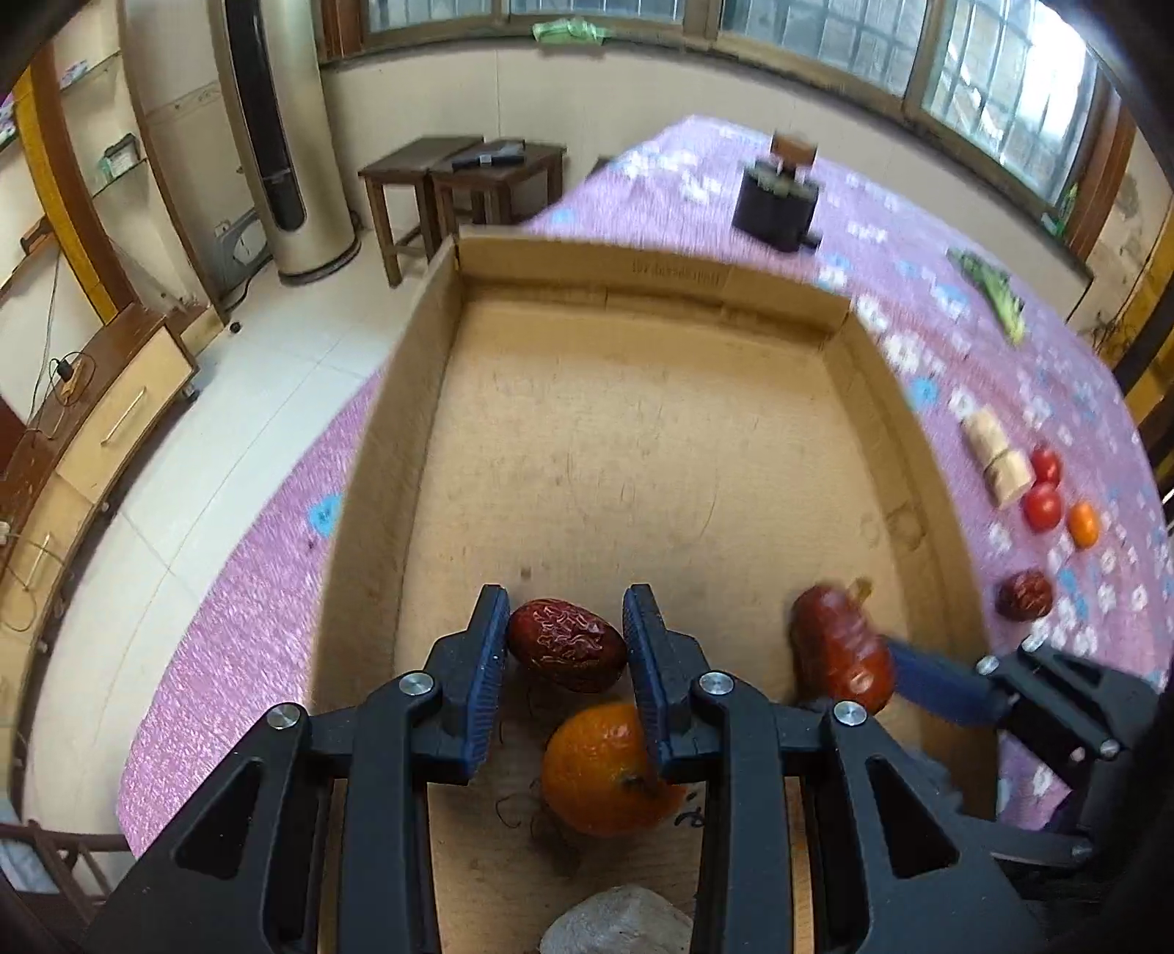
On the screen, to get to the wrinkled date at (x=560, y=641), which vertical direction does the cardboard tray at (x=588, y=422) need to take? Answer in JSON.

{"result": "down"}

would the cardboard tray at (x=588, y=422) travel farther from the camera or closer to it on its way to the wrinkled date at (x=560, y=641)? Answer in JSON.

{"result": "closer"}

